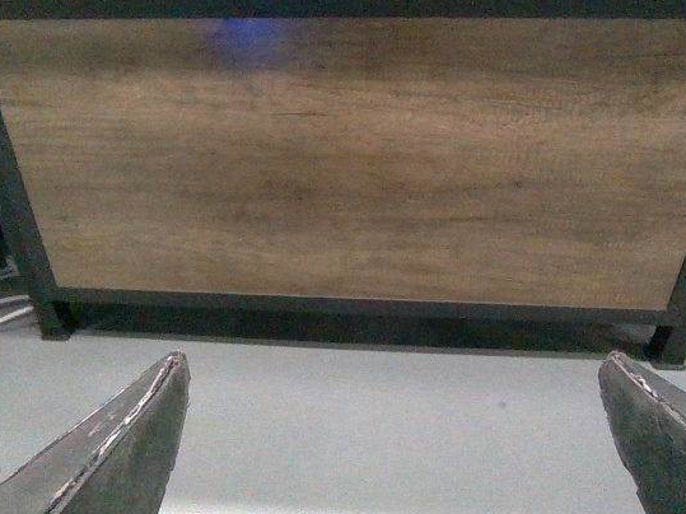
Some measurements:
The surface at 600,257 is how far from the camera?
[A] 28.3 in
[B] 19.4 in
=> A
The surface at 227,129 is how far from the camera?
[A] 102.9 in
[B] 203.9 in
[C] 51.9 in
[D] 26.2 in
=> D
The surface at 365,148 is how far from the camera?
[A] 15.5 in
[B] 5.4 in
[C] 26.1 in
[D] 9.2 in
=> C
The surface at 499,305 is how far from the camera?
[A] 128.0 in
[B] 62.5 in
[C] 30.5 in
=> C
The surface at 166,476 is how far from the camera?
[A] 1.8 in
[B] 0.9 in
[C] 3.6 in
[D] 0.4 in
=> C
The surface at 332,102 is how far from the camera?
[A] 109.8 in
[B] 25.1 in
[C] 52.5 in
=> B
